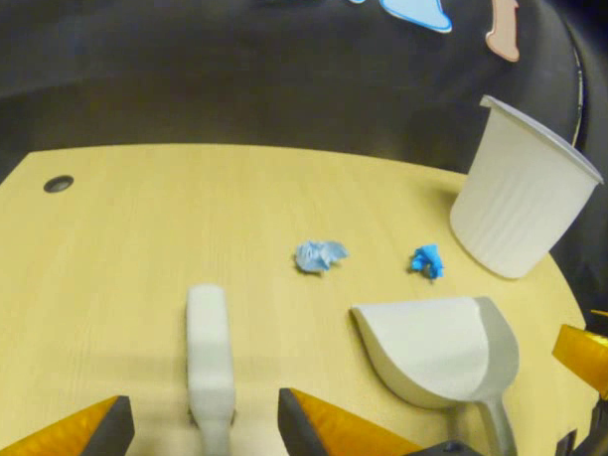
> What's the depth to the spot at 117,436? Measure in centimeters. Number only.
8.6
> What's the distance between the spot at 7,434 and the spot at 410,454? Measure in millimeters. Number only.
280
